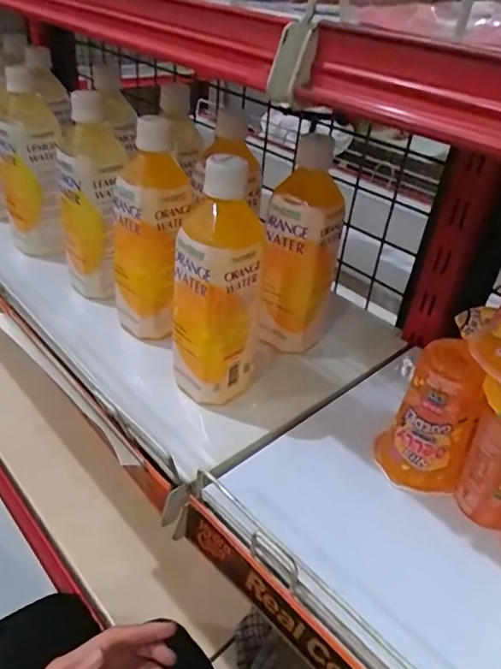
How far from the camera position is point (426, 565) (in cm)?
36.1

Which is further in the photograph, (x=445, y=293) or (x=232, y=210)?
(x=445, y=293)

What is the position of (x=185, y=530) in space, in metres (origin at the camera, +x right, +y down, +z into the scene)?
(-0.048, 0.145, 0.385)

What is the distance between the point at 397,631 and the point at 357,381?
0.230m

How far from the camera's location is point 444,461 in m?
0.384

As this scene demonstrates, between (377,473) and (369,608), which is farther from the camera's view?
(377,473)

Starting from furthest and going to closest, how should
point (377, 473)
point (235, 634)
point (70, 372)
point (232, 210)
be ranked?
1. point (235, 634)
2. point (70, 372)
3. point (377, 473)
4. point (232, 210)

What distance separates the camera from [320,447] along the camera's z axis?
1.428ft

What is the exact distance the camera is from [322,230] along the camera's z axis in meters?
0.449

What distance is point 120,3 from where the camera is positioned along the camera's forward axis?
34.0 centimetres

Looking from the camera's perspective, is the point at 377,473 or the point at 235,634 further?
the point at 235,634

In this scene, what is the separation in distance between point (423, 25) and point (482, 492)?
294 mm

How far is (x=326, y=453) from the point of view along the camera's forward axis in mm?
431

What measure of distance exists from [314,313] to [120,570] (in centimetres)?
45.4

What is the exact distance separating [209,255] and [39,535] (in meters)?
0.546

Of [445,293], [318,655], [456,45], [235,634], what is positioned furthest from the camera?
[235,634]

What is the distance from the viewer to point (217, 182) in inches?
14.42

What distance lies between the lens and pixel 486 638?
12.74 inches

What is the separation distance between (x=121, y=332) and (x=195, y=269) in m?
0.179

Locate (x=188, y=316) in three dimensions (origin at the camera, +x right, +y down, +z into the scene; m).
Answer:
(-0.051, -0.014, 0.430)

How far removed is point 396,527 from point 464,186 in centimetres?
29.7

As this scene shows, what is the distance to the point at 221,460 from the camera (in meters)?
0.413

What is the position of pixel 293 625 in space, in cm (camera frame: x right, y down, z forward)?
(2.7, 18.3, 32.8)
